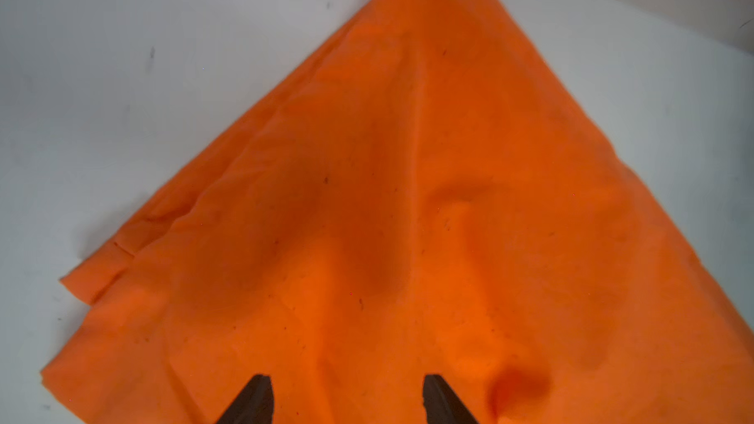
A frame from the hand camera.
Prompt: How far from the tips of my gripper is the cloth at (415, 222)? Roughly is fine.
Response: The cloth at (415, 222) lies roughly 10 centimeters from the fingertips.

